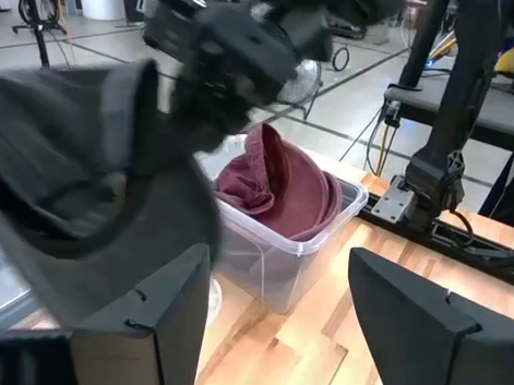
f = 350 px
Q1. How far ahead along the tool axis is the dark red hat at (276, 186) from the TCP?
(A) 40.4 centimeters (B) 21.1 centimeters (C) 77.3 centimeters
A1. A

